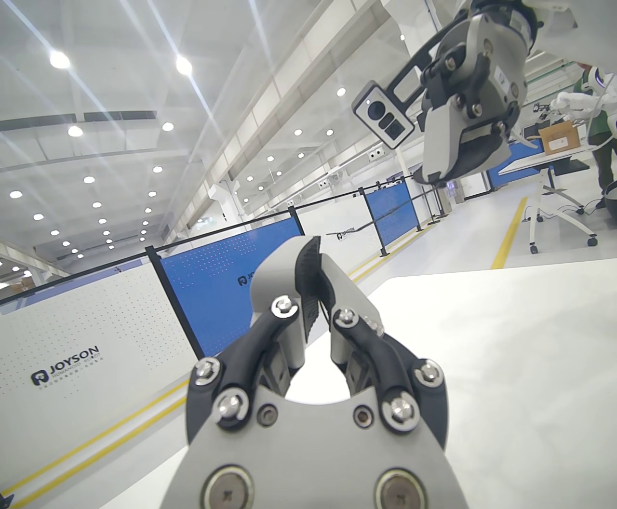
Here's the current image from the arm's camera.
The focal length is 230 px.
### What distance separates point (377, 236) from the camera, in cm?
Around 360.8 cm.

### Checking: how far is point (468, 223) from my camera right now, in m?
Around 3.303 m.

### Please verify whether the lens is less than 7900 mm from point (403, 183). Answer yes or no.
Yes.

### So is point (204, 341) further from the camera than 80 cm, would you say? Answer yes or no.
Yes.

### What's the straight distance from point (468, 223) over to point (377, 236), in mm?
Around 1296 mm.

